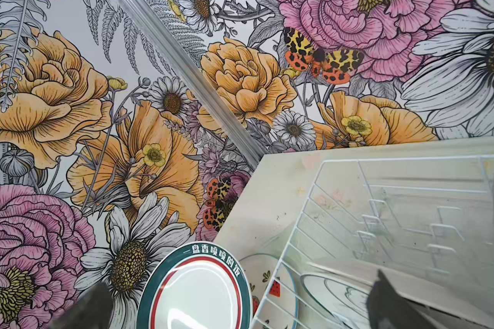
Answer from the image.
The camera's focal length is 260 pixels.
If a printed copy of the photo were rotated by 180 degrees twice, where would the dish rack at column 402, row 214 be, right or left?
right
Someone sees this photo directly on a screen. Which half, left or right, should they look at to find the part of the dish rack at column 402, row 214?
right
